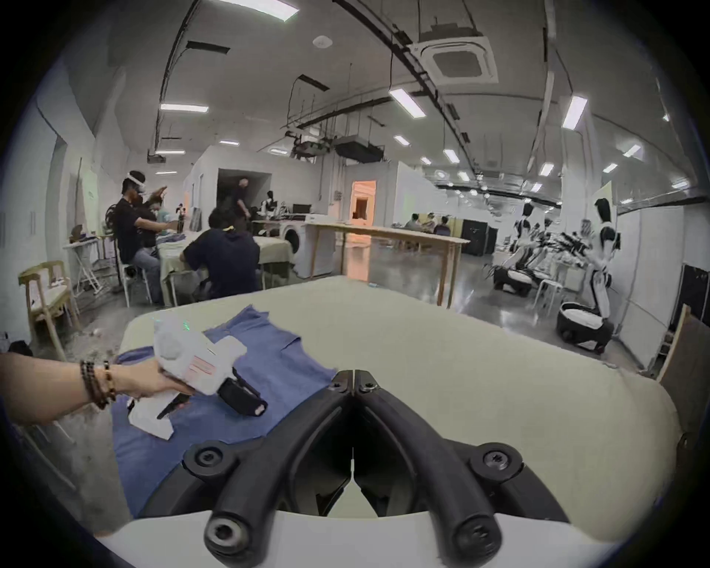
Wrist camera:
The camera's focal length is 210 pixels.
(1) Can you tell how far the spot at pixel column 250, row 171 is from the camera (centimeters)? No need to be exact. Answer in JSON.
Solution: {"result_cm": 567}
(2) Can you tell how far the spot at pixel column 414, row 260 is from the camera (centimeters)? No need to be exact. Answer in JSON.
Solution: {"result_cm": 527}
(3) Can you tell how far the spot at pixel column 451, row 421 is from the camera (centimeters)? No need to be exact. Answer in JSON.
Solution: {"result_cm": 32}
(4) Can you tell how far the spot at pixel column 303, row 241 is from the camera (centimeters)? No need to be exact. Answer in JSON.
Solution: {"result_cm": 255}
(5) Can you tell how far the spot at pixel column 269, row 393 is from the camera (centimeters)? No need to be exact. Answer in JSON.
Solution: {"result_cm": 36}
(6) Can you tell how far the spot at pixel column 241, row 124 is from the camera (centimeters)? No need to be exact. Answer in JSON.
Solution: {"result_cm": 524}
